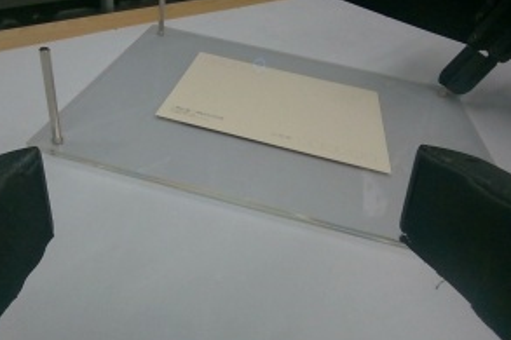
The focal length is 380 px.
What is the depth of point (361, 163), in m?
0.29
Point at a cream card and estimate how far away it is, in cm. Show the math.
Position in the image: (281, 110)
Edge pixels: (179, 83), (384, 133)
Apparent span = √((384 − 179)² + (133 − 83)²) = 211 px
Real span ≈ 18.6 cm
Distance = focal length × real span ÷ apparent span = 380 × 18.6 ÷ 211 = 33.5 cm
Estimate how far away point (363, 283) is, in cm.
20.4
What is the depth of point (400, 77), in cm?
42.2
